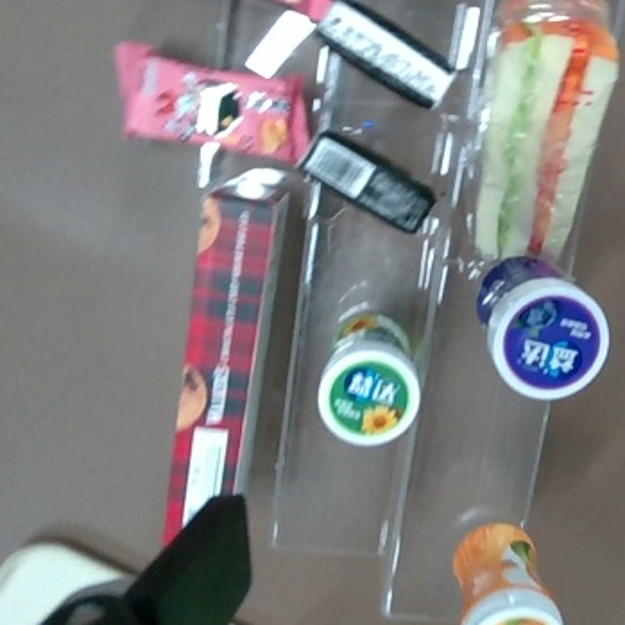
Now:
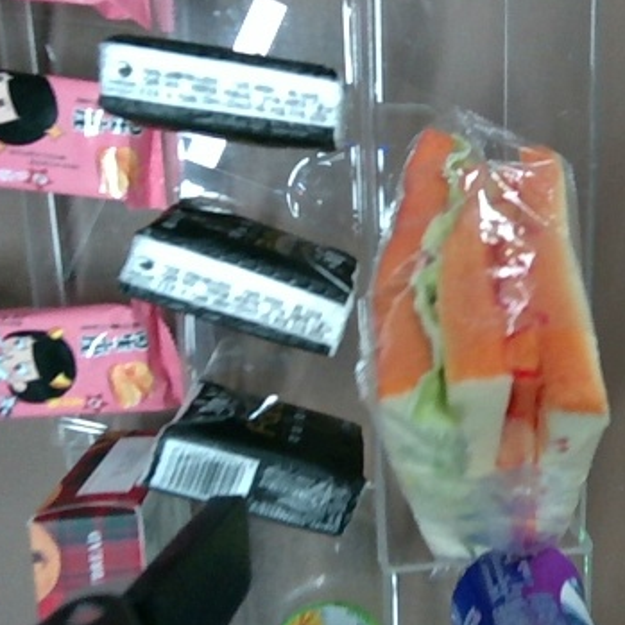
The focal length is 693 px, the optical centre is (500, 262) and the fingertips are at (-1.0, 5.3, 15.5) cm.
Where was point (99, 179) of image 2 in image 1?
out of view
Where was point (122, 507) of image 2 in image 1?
[265, 202]
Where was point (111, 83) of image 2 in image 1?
out of view
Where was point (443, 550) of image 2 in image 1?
[483, 246]
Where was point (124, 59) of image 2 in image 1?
out of view
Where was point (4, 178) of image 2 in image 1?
out of view
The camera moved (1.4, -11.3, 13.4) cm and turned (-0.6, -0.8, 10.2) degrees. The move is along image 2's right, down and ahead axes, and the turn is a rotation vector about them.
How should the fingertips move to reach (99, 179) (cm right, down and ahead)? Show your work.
In image 1: out of view, so can't triangulate
Depth by eye ≈ 28.9 cm
Right of the camera ≈ -16.9 cm
Down from the camera ≈ -3.5 cm
From the fingertips = (right, down, depth) − fingertips = (-16.9, -3.5, 28.9) − (-1.0, 5.3, 15.5) = (-15.9, -8.8, 13.4) cm
Between the fingers? no
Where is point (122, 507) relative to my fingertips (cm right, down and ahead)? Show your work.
In image 1: (265, 202)
Lens distortion: small
Corrected for the turn = (265, 202) rotated by (0.6, 0.8, -10.2) degrees = (268, 237)
Shift in y = 237 − 507 = -270 px
Pixels from centre = 237 − 262 = -25 px
Depth = (focal length × move down − pixels from centre × move ahead) ÷ shift = (693 × (-11.3) − (-25) × 13.4) ÷ (-270) = (-7830.9 − (-335)) ÷ (-270) = -7495.9 ÷ (-270) = 27.8 cm
Right of the camera ≈ -15.4 cm
Down from the camera ≈ 10.0 cm
From the fingertips = (right, down, depth) − fingertips = (-15.4, 10.0, 27.8) − (-1.0, 5.3, 15.5) = (-14.4, 4.7, 12.3) cm
Between the fingers? no
